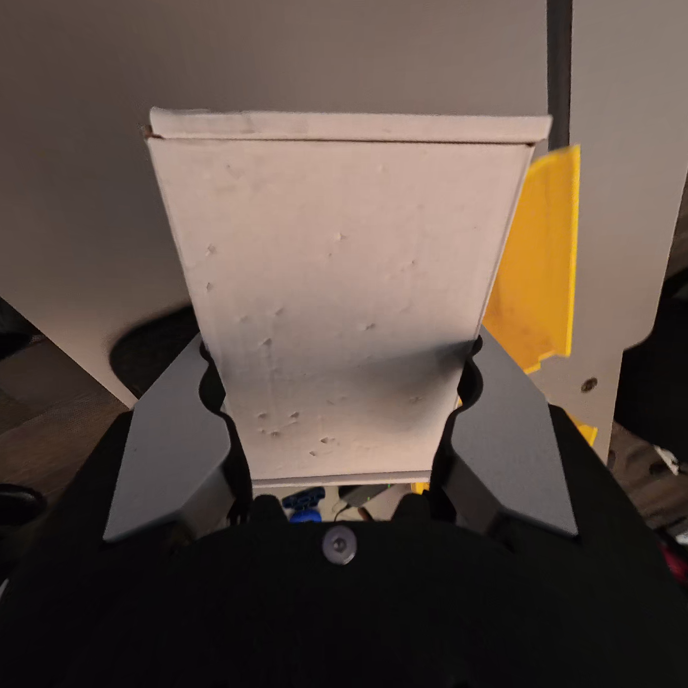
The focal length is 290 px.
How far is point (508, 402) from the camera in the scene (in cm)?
8.5

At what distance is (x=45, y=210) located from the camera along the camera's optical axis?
0.854 ft

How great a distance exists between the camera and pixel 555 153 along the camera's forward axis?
0.743ft

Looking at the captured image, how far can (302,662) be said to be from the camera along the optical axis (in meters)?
0.04

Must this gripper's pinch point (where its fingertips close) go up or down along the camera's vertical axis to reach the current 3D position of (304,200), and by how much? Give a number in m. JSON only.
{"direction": "up", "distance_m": 0.028}

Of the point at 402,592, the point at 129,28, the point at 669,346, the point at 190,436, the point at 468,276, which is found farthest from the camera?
the point at 669,346

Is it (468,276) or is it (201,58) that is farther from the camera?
(201,58)

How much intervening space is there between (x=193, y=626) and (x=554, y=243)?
0.35 m

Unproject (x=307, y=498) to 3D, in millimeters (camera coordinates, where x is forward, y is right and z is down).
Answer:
(561, -70, 300)

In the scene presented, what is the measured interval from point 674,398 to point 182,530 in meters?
0.96

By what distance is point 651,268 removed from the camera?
41.7cm

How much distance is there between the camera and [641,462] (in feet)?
7.22

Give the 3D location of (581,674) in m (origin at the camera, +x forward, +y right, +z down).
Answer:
(0.038, 0.031, 0.043)

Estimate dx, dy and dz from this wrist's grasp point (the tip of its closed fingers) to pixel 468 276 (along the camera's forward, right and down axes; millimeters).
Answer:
(-54, 44, -10)

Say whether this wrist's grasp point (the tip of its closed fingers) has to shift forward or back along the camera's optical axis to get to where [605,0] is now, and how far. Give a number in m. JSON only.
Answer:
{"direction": "forward", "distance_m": 0.106}

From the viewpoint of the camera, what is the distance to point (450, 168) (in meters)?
0.08

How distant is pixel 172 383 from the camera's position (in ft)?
0.30

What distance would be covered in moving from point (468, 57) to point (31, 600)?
40.5 centimetres

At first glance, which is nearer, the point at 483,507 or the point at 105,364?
the point at 483,507

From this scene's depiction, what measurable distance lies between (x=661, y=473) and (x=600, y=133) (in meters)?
3.34

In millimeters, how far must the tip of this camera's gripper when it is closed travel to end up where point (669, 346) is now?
789

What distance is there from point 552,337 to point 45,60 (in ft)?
1.71

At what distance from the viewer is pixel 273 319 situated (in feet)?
0.34

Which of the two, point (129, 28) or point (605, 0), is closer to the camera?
point (129, 28)

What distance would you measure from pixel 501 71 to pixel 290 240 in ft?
1.09

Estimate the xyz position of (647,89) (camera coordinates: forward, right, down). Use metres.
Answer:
(0.301, 0.317, -0.266)

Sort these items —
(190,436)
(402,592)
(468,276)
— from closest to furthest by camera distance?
(402,592)
(190,436)
(468,276)
